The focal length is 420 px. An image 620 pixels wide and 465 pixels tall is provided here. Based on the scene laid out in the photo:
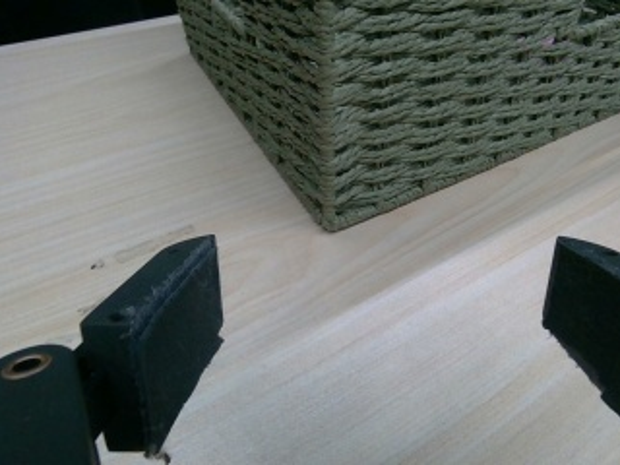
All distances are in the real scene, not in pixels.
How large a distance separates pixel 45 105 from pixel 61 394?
1.092ft

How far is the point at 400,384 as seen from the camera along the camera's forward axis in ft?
0.54

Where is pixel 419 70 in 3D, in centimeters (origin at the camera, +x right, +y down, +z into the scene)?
(4.9, -7.2, 18.3)

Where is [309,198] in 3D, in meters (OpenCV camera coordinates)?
(0.000, -0.018, 0.224)

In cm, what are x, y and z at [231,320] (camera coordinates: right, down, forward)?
(-3.4, 3.9, 19.2)

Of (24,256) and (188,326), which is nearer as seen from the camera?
(188,326)

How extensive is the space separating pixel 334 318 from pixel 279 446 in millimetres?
56

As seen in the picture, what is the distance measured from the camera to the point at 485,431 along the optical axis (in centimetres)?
15.1

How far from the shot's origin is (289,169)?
0.24m

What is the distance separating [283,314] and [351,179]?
7.1cm

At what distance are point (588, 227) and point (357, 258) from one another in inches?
4.99

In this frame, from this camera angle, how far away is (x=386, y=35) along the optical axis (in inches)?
6.50

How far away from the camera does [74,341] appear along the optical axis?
0.19m

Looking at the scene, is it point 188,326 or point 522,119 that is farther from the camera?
point 522,119

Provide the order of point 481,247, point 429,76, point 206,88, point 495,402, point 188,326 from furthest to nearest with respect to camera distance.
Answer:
point 206,88 > point 481,247 > point 429,76 > point 495,402 > point 188,326

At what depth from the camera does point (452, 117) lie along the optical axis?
209mm

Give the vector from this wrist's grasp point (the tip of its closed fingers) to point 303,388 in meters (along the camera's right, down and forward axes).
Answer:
(-0.022, 0.055, 0.056)

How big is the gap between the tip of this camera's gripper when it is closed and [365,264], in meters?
0.10

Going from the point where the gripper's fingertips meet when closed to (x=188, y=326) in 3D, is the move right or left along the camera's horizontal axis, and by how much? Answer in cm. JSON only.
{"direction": "left", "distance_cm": 4.4}

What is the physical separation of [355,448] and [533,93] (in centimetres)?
20.7

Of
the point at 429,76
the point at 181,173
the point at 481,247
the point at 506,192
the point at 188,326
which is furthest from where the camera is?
the point at 181,173

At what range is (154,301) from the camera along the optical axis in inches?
2.95

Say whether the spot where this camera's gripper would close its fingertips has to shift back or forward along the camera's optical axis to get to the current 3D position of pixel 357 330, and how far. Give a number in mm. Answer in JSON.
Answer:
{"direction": "forward", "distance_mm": 71}

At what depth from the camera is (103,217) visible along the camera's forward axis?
242 millimetres

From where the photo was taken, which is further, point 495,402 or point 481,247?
point 481,247

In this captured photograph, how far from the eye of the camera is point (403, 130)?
0.20m

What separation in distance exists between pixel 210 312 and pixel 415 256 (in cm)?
13.5
